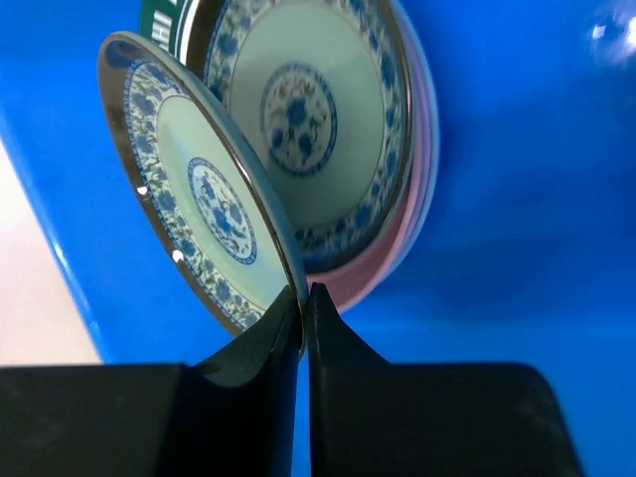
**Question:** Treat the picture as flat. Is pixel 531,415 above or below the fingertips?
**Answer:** below

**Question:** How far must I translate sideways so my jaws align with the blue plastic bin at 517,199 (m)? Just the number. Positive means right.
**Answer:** 0.097

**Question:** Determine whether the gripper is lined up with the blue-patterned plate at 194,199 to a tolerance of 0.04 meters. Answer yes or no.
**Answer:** no

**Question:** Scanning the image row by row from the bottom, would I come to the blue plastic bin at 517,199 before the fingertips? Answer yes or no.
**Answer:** no

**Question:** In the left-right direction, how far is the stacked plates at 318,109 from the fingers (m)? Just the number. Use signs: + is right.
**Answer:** 0.005

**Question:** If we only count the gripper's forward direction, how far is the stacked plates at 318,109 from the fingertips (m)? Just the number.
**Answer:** 0.082

